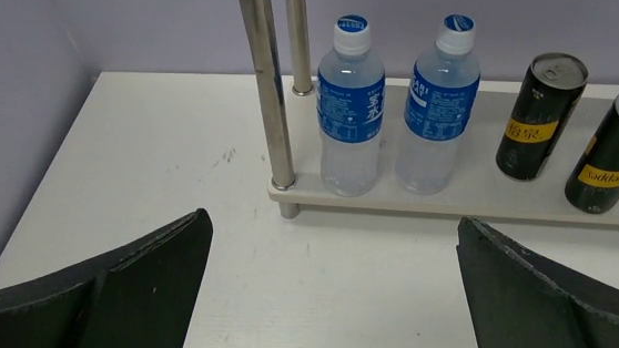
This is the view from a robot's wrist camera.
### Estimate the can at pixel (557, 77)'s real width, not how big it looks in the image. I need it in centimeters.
That'd be about 5.4 centimeters.

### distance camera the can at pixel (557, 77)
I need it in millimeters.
Roughly 412 millimeters from the viewpoint.

